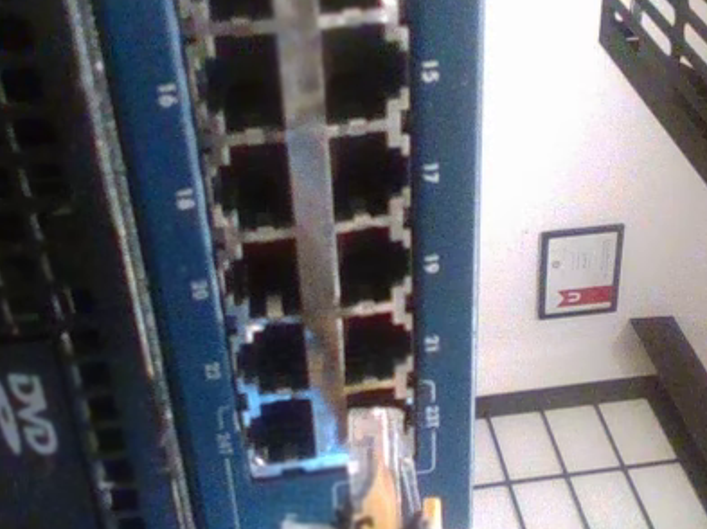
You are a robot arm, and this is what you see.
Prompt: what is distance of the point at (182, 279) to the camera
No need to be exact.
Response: 15 cm

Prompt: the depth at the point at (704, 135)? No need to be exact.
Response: 47 cm

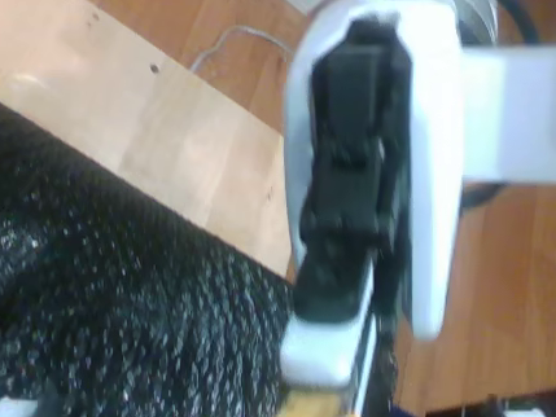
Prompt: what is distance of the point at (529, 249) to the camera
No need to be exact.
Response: 234 cm

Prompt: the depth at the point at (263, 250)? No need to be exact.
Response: 72 cm

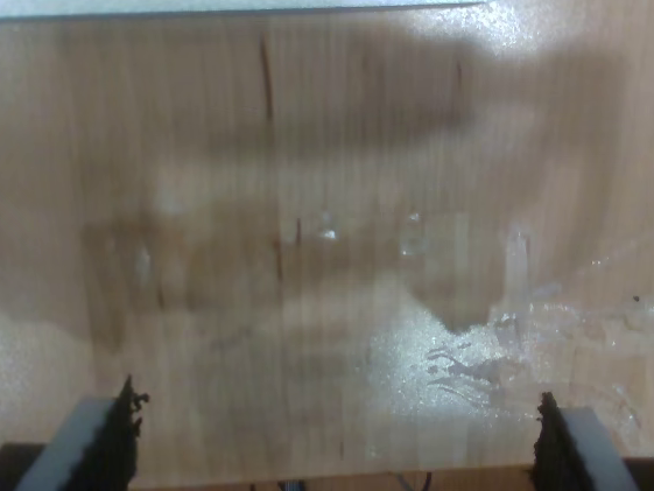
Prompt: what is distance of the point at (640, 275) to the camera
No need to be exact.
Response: 18 cm

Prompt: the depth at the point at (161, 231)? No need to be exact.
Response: 17 cm

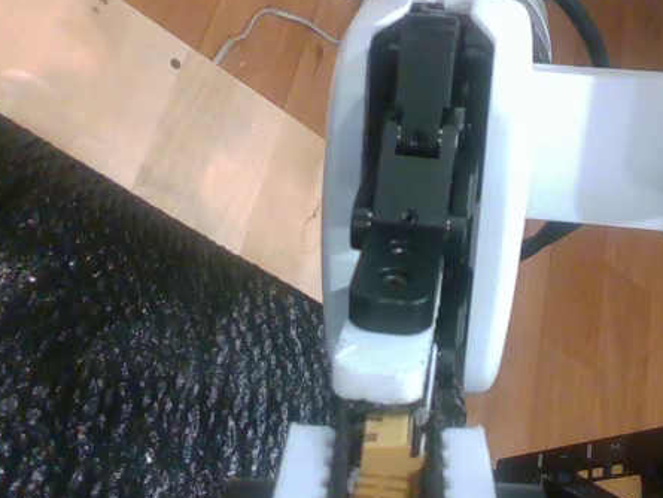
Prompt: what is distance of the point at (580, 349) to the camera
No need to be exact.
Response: 219 cm

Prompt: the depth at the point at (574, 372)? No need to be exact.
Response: 215 cm

